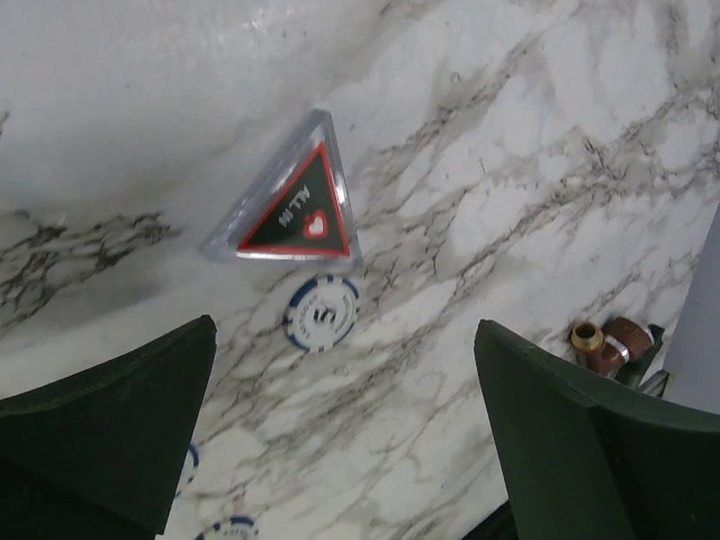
| sideways offset of the dark red triangle at x=304, y=224 from fingertips (cm; positive means left) | +1.7 |
| the dark red triangle at x=304, y=224 ahead of fingertips along the gripper's pointing direction (cm) | 4.9 |
| fingertip-to-blue-white chip at x=321, y=315 distance (cm) | 6.3 |
